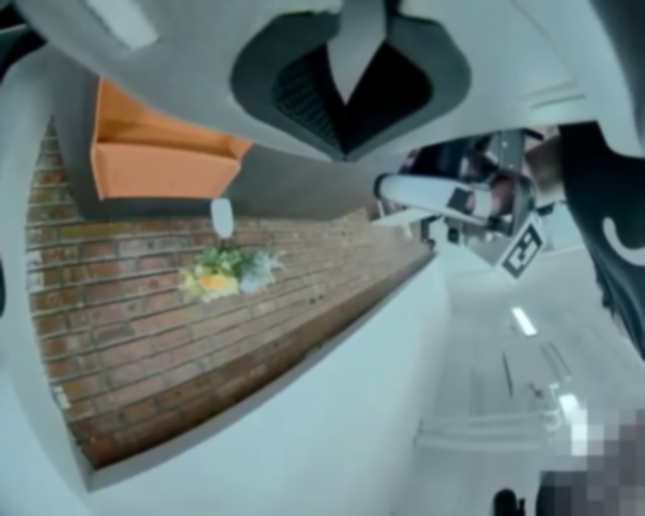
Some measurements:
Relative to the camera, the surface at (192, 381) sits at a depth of 20 inches.
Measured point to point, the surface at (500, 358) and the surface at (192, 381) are 142 inches apart.
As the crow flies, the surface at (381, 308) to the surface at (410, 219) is 45 inches.
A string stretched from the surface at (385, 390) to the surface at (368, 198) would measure 46 inches.
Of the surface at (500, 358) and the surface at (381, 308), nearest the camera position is the surface at (381, 308).
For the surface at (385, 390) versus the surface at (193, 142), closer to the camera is the surface at (193, 142).
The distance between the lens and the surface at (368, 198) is 38 inches.
